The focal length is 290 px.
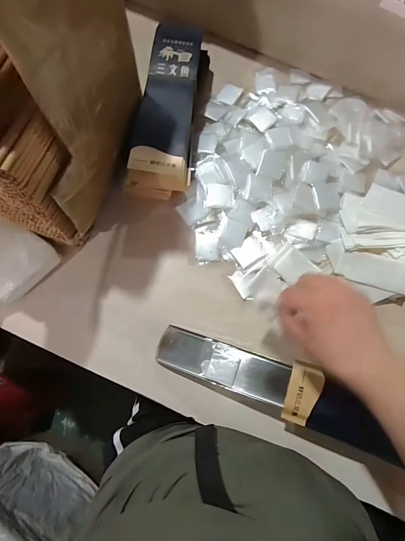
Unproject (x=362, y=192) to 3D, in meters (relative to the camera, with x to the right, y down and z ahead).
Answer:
(0.255, -0.123, 0.452)

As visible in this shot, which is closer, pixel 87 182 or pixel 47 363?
pixel 87 182

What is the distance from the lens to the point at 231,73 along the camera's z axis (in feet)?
1.794

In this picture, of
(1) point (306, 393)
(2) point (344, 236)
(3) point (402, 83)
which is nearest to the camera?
(1) point (306, 393)

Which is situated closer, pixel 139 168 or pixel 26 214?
pixel 26 214

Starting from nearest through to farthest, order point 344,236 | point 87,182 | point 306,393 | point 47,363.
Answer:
point 306,393 < point 87,182 < point 344,236 < point 47,363

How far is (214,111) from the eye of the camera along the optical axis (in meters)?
0.509

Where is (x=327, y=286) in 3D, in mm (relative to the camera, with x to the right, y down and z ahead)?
(127, 16, 288)

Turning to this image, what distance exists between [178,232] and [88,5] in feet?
0.878

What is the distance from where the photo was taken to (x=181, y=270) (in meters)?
0.448

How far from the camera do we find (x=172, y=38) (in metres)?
0.492

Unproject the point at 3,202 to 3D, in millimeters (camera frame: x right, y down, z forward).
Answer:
(-238, -82, 365)

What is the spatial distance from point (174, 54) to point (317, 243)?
0.368 meters

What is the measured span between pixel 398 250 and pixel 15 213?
52.0 centimetres

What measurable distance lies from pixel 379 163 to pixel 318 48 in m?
0.225

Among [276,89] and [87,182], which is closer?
[87,182]

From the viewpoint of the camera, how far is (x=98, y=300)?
1.450 ft

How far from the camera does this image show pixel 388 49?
18.23 inches

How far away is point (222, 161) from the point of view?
0.462 metres

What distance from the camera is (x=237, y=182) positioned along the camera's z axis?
45.7 centimetres

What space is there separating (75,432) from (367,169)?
1.079 m

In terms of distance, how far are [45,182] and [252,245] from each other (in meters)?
0.278

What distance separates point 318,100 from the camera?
503 millimetres
